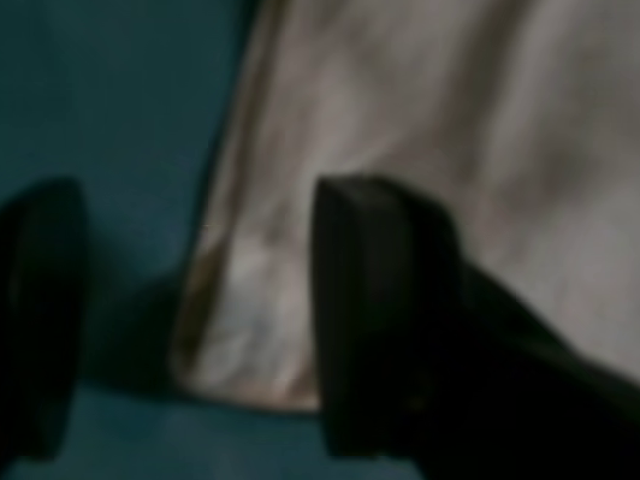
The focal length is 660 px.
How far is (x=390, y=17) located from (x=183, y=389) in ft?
0.316

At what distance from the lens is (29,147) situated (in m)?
0.136

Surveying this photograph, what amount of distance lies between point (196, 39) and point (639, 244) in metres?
0.112

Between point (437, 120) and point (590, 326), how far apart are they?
0.190ft

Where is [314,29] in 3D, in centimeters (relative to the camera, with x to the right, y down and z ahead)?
(-0.2, -4.8, 15.3)

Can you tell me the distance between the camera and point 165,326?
0.138m

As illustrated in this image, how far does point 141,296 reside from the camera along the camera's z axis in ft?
0.452

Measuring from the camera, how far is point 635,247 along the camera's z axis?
0.163 meters

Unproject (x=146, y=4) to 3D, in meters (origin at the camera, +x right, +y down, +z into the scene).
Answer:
(-0.039, -0.053, 0.146)

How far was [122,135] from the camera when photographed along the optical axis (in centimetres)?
14.1

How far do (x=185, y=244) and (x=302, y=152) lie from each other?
0.033m

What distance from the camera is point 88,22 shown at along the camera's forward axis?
142 millimetres

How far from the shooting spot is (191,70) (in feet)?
0.480

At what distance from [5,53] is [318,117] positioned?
71mm

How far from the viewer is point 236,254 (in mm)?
142

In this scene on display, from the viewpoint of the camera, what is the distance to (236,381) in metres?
0.138

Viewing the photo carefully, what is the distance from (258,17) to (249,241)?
0.168ft

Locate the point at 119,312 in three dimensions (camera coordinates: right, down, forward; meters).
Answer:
(-0.044, 0.016, 0.136)
